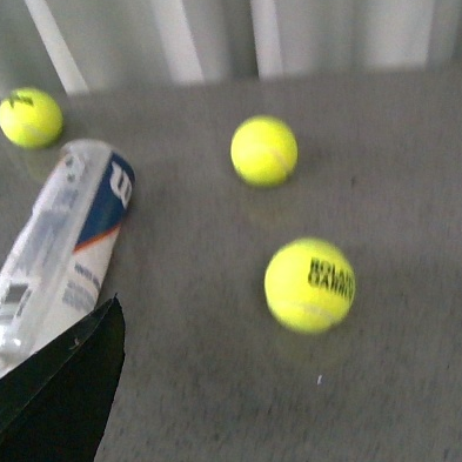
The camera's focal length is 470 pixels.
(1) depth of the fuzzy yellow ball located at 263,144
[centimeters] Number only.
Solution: 44.3
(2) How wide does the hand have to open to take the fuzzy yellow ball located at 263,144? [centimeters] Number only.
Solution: 6.4
